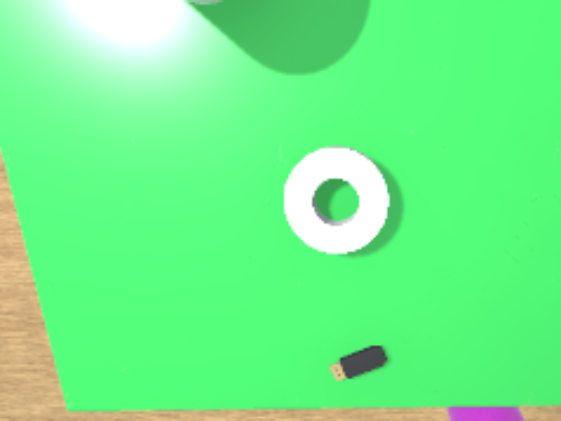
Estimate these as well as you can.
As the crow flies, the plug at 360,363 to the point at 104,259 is twenty-one centimetres.
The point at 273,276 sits thirty-eight centimetres from the camera.
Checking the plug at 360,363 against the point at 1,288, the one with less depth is the plug at 360,363.
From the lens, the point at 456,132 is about thirty-five centimetres away.
